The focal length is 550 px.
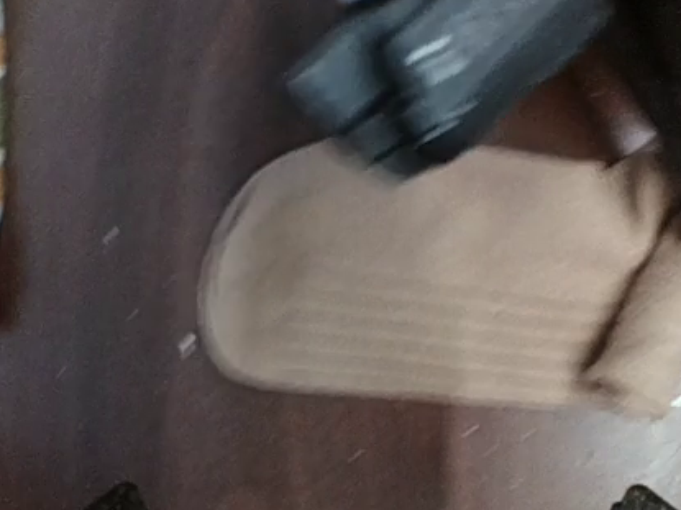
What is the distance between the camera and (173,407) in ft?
0.58

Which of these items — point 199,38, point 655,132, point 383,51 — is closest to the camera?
point 383,51

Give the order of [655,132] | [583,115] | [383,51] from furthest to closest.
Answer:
[583,115] > [655,132] > [383,51]

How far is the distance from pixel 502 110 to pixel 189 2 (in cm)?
15.0

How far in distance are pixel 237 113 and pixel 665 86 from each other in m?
0.13

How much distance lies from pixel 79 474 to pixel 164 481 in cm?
3.8

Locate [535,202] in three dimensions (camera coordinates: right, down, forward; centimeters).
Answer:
(5.8, -1.6, 15.7)

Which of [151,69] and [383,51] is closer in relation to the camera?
[383,51]

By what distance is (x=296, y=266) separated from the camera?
0.17m

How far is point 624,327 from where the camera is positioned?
0.464 feet

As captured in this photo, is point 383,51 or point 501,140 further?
point 501,140

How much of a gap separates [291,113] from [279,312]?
0.06m

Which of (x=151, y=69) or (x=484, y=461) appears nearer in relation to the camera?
(x=484, y=461)

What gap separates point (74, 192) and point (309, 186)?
9.1 centimetres

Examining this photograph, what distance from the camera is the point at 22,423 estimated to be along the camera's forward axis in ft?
0.62

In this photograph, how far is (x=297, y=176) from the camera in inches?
6.82

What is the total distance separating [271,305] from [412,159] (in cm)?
10.1

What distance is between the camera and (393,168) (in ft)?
0.28

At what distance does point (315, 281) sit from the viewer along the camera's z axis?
0.17m

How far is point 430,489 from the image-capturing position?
162 mm

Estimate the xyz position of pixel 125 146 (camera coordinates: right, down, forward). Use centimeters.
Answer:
(-7.8, -3.8, 18.7)

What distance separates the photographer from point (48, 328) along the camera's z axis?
189 millimetres

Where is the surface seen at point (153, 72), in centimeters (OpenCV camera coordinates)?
(-6.9, -6.6, 18.7)
